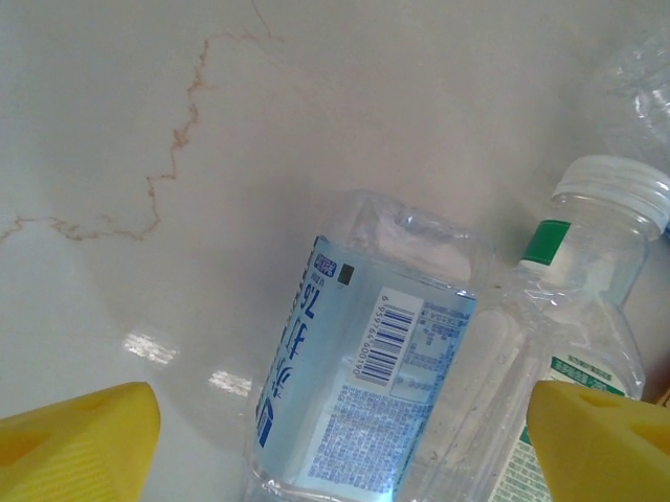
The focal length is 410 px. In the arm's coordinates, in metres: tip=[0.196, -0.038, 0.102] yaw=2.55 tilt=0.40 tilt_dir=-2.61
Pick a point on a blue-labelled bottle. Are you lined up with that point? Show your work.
Blue-labelled bottle: pixel (366, 387)
Spot straight below the gripper: (322, 354)
Gap right in the image ≈ 0.013 m
Gap up in the image ≈ -0.010 m
Image right, in the arm's axes = (cos(yaw), sin(yaw)) = (cos(2.55), sin(2.55)) = (-0.830, 0.558)
Image up, in the arm's axes = (-sin(yaw), cos(yaw)) = (-0.558, -0.830)
Move = gap right * image right + gap up * image up = 0.013 * (-0.830, 0.558) + (-0.010) * (-0.558, -0.830) = (-0.005, 0.016) m
New position = tip + move = (0.196, -0.038) + (-0.005, 0.016) = (0.191, -0.022) m
Distance to move = sqrt((-0.005)^2 + 0.016^2) = 0.017 m
Lined up (within 0.02 m)? 0.017 < 0.02, so yes
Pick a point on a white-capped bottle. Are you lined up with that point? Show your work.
White-capped bottle: pixel (596, 241)
Spot straight below the gripper: (322, 354)
Gap right in the image ≈ 0.111 m
Gap up in the image ≈ 0.030 m
Image right, in the arm's axes = (cos(yaw), sin(yaw)) = (cos(2.55), sin(2.55)) = (-0.830, 0.558)
Image up, in the arm's axes = (-sin(yaw), cos(yaw)) = (-0.558, -0.830)
Move = gap right * image right + gap up * image up = 0.111 * (-0.830, 0.558) + 0.030 * (-0.558, -0.830) = (-0.109, 0.037) m
New position = tip + move = (0.196, -0.038) + (-0.109, 0.037) = (0.087, -0.001) m
Distance to move = sqrt((-0.109)^2 + 0.037^2) = 0.115 m
Lined up (within 0.02 m)? 0.115 >= 0.02, so no
